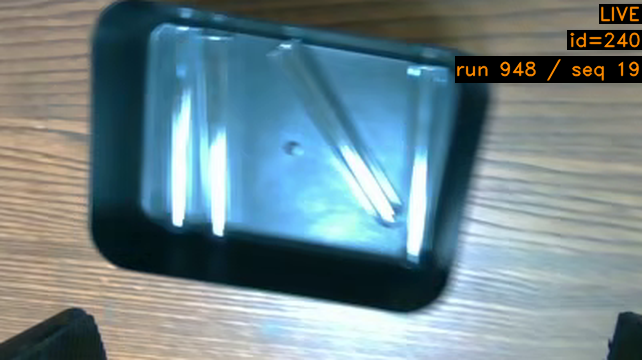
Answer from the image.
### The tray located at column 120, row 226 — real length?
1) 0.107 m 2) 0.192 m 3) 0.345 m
2

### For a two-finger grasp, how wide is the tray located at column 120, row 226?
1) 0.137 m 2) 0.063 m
1

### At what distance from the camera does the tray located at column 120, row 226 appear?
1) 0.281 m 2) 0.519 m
1

